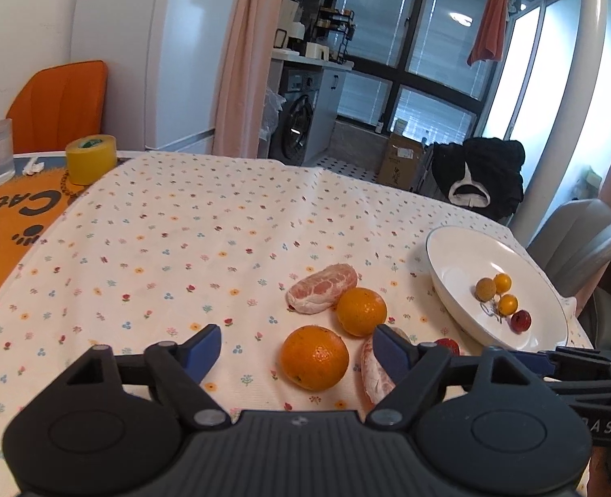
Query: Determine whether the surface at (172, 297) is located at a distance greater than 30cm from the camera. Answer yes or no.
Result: no
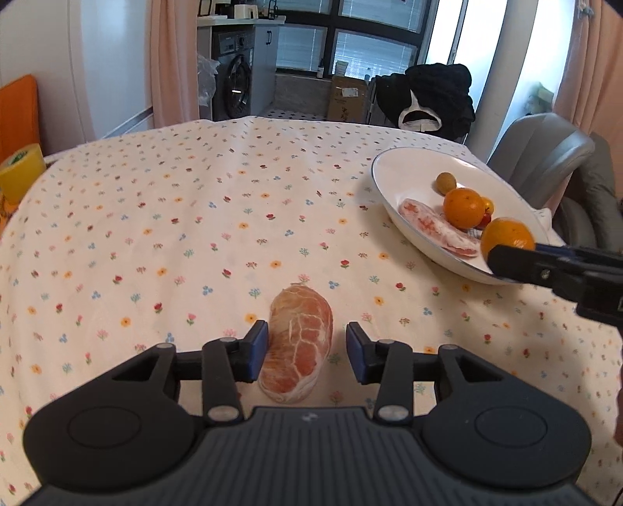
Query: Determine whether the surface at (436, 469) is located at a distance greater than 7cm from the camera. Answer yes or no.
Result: no
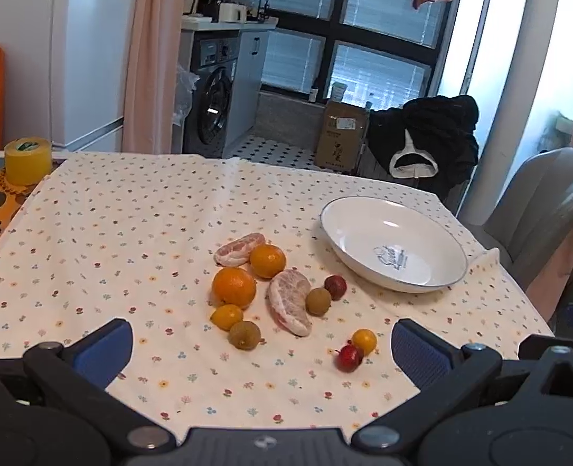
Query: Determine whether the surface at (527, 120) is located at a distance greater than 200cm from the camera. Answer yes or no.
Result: no
